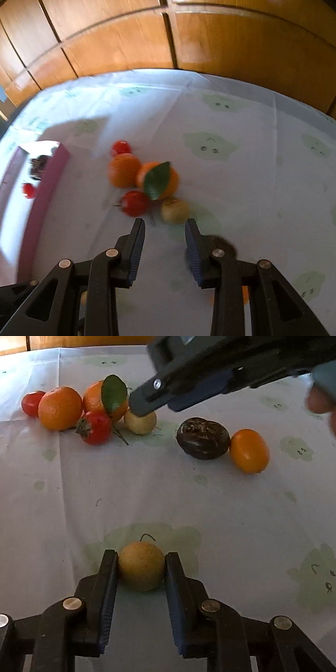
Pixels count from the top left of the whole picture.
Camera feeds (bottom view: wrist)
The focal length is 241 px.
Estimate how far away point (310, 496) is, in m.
0.185
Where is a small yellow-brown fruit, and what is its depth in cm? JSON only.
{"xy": [140, 565], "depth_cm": 10.5}
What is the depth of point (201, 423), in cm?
19.1
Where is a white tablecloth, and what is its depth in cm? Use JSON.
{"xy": [63, 504], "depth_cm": 14.6}
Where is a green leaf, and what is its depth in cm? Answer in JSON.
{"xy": [114, 398], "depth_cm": 18.5}
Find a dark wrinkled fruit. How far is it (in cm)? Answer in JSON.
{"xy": [203, 439], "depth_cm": 18.3}
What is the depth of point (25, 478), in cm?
15.6
